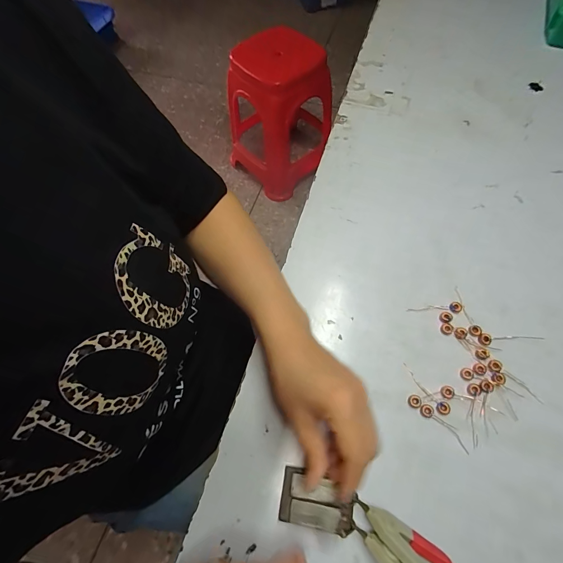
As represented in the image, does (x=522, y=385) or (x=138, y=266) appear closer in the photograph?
(x=138, y=266)

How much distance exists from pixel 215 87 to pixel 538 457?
6.650 feet

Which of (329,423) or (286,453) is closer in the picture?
(329,423)

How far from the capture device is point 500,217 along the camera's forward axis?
431 millimetres

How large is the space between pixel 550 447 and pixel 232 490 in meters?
0.314

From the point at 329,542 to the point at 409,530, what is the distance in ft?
0.233

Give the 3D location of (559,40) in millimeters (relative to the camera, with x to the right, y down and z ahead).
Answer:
(533, -462, 601)

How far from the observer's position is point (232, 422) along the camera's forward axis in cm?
32.3

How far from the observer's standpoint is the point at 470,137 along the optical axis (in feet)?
1.642

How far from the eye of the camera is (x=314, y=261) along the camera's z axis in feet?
1.327

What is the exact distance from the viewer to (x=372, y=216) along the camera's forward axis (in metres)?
0.430

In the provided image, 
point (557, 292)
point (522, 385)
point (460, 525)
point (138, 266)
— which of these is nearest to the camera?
point (138, 266)

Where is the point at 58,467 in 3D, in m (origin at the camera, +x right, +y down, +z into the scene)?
(-0.136, 0.113, 0.191)

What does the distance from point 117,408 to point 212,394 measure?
0.593 ft

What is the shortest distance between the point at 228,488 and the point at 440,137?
21.60 inches

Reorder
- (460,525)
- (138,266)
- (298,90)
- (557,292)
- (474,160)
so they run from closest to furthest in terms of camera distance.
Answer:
1. (138,266)
2. (460,525)
3. (557,292)
4. (474,160)
5. (298,90)

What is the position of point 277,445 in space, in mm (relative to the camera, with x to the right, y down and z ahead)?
(-4, 163, 313)

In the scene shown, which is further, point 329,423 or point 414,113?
point 414,113

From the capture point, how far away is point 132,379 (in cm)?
21.9

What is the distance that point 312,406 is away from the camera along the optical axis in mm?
241

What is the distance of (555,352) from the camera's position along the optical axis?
0.346 m

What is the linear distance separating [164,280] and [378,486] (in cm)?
26.6

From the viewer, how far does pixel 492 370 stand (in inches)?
13.28
